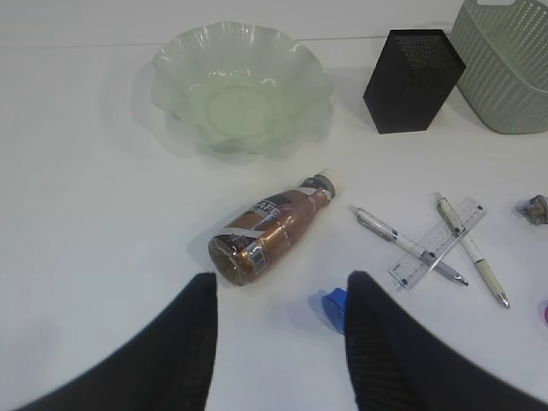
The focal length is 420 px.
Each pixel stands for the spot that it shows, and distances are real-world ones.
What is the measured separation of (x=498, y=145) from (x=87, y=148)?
20.96 inches

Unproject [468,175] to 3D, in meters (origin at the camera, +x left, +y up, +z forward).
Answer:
(-0.250, 0.021, 0.547)

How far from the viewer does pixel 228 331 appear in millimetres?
393

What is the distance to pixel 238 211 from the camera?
1.529ft

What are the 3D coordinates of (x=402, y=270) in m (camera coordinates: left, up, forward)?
(-0.137, -0.084, 0.453)

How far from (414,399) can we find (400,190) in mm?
470

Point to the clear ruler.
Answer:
(438,244)

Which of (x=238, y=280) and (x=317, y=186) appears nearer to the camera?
(x=238, y=280)

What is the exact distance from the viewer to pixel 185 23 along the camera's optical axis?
0.63m

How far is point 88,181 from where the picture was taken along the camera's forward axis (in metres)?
0.46

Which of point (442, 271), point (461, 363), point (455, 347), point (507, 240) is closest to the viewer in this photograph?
point (461, 363)

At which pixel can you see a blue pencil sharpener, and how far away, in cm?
(334, 306), 39.2 cm

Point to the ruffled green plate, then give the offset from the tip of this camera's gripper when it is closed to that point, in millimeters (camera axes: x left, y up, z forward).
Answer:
(241, 86), offset (47, 175, 453)

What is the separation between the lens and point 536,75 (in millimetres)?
663

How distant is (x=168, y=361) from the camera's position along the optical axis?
0.247 ft

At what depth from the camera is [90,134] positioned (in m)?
0.50

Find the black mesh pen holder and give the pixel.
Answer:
(413,79)

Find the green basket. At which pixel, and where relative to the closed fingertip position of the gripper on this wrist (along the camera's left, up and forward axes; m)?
(505, 64), offset (-0.289, 0.192, 0.415)

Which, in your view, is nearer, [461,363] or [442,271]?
[461,363]

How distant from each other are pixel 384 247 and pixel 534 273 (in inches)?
6.85

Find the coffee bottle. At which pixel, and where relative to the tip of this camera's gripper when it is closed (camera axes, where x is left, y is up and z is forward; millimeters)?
(271, 228), offset (5, -3, 275)

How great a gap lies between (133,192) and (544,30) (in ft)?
2.12

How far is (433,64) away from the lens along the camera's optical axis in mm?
492
